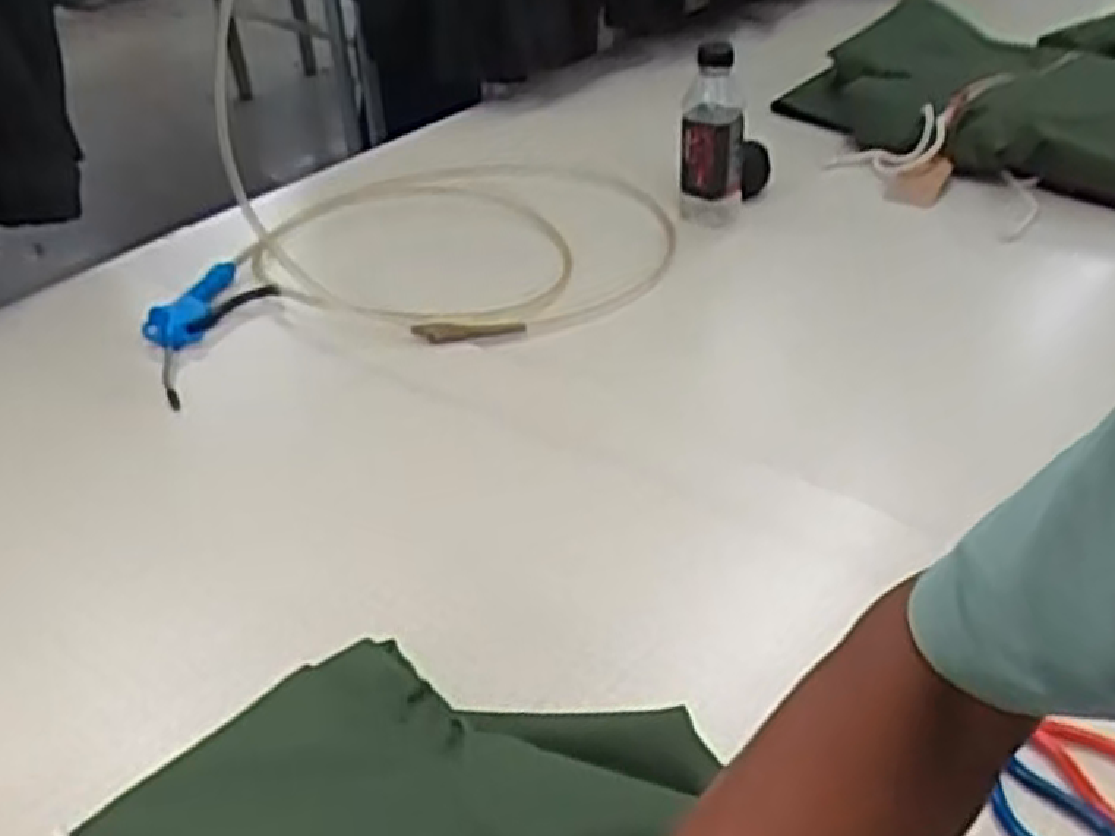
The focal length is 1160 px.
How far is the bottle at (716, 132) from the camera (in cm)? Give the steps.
Edge pixels: (711, 41), (711, 223)
Physical size ≈ 20.7 cm
Size in pixels = 223 - 41 = 182 px
Depth = focal length * physical size / size in pixels = 1160 * 20.7 / 182 = 131.9 cm
